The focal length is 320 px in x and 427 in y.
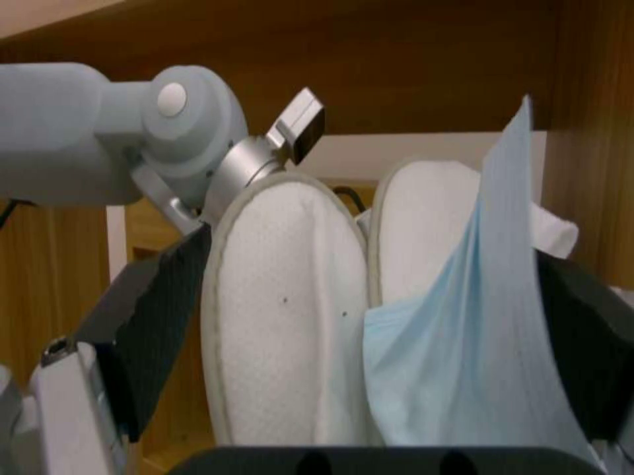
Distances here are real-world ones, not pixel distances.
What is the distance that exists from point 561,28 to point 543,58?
1.53 inches

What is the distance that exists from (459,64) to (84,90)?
1.963ft

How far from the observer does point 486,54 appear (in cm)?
58.7

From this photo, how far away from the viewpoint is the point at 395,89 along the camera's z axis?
66.5 centimetres

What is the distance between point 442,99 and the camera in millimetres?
634

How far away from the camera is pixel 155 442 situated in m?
0.711

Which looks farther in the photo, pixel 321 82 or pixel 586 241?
pixel 321 82

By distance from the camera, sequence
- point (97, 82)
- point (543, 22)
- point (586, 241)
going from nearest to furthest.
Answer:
point (97, 82)
point (586, 241)
point (543, 22)

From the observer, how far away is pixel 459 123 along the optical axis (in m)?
0.625

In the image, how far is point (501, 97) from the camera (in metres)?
0.599

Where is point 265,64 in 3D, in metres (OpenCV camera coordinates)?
(-0.124, -0.311, 0.765)

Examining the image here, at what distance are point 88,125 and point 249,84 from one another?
0.558m

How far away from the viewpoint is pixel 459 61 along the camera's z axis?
23.87 inches

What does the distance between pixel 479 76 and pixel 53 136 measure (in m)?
0.645

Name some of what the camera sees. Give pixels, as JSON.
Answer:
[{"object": "slippers", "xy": [290, 316]}]

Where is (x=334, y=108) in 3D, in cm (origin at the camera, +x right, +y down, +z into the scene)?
(4.0, -22.0, 72.8)

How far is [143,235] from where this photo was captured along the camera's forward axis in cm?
61.1
